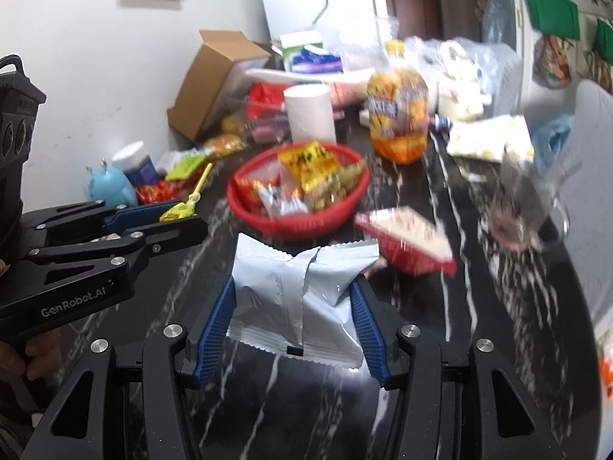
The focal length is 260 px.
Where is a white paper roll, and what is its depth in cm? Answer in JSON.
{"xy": [311, 115], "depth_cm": 38.7}
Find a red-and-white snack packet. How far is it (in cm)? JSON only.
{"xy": [409, 240], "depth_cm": 20.5}
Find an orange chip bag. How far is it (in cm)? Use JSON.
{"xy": [310, 164], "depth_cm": 33.6}
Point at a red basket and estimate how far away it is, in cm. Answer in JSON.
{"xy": [297, 224], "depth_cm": 26.2}
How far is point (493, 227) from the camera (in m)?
0.251
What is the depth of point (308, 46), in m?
0.613
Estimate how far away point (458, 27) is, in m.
2.123
